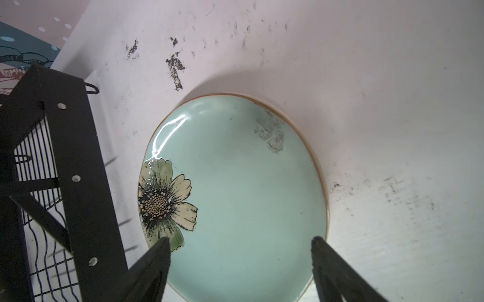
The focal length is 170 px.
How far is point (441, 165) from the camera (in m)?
0.124
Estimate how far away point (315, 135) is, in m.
0.156
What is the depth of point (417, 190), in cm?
12.9
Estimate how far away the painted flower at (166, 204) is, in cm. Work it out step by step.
Real size ≈ 9.9 cm
Edge pixels: (156, 159), (176, 248)
Size in the image = sqrt((176 - 156)^2 + (248 - 159)^2) = 91 px
Depth = focal length * real size / size in the image = 170 * 9.9 / 91 = 18.5 cm
